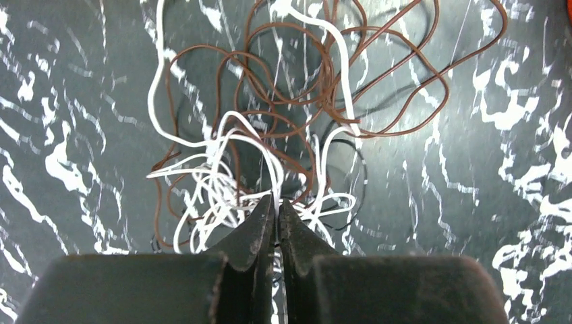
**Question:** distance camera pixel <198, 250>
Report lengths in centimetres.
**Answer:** 24.2 centimetres

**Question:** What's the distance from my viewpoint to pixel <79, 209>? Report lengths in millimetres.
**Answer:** 242 millimetres

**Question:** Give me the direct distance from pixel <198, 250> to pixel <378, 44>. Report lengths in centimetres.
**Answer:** 20.2 centimetres

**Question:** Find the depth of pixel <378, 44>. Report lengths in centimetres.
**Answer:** 16.9 centimetres

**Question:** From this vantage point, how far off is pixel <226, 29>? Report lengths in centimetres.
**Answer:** 17.5 centimetres

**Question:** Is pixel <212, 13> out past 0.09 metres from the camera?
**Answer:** yes

